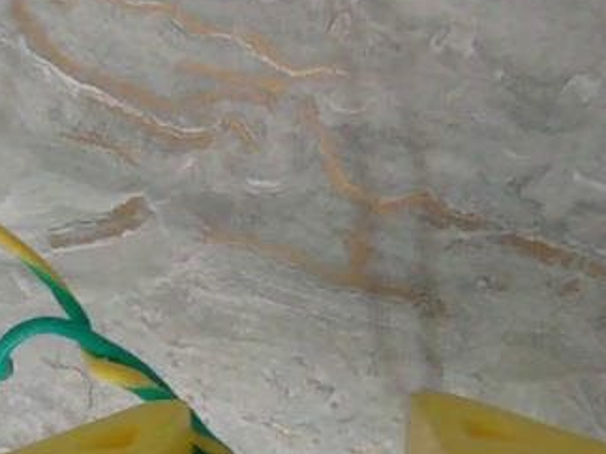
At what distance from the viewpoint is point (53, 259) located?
0.151 meters

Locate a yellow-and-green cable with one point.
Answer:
(8,244)

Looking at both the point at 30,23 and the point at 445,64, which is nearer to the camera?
the point at 445,64

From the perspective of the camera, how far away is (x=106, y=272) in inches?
5.84

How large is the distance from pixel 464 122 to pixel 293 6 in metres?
0.037

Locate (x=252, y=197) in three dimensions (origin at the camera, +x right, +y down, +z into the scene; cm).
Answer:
(-1.0, -0.6, 13.8)

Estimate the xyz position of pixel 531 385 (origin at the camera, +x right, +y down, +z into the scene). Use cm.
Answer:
(3.9, 2.7, 12.8)

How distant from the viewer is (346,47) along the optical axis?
0.425ft

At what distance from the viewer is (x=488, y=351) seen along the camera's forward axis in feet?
0.423

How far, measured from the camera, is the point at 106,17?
0.142 m

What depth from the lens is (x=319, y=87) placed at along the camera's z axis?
0.432ft

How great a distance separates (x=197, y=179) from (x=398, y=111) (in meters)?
0.040

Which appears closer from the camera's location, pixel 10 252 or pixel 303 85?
pixel 303 85

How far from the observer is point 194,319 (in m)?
0.144

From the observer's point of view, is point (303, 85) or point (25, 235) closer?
point (303, 85)

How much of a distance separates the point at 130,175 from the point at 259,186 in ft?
0.089

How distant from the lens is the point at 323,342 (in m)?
0.137

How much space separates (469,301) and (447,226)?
0.013m
